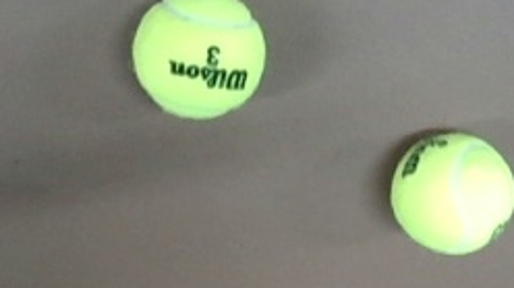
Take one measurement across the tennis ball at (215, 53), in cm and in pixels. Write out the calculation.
Physical size: about 6.6 cm
Edges: (133, 53), (264, 53)
Size in the image = 264 - 133 = 131 px
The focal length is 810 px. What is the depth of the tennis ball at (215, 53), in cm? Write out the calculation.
Depth = focal length * physical size / size in the image = 810 * 6.6 / 131 = 40.8 cm
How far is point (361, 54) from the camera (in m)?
0.461
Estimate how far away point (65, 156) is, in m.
0.479
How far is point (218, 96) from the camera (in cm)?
40.6
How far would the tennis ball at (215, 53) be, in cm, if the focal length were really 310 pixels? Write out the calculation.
Depth = focal length * physical size / size in the image = 310 * 6.6 / 131 = 15.6 cm
